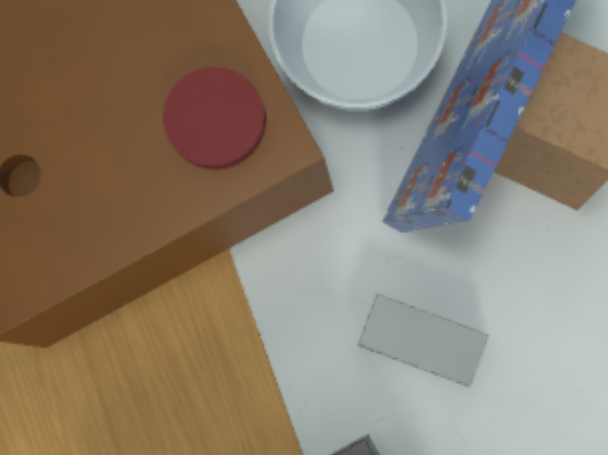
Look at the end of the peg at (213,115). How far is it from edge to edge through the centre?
52 millimeters.
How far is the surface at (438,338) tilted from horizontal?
0°.
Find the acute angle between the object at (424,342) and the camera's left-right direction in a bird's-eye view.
21°.
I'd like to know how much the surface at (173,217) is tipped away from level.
0°.
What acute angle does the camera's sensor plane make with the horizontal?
13°.
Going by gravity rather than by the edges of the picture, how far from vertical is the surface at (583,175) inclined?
0°.
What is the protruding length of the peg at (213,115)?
8 millimeters.
